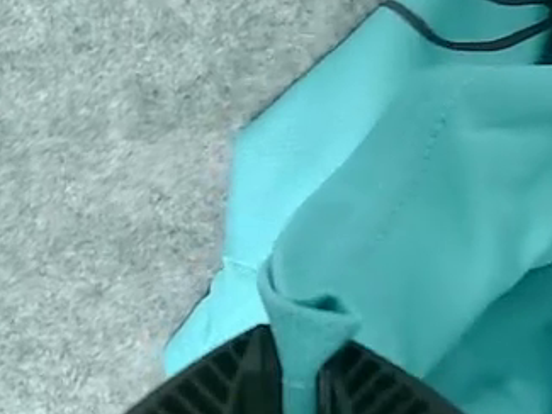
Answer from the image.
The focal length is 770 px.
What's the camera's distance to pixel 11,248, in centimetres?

24.1 cm

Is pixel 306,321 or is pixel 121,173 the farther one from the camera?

pixel 121,173

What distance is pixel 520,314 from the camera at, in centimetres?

18.3 cm

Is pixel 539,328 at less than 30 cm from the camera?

yes

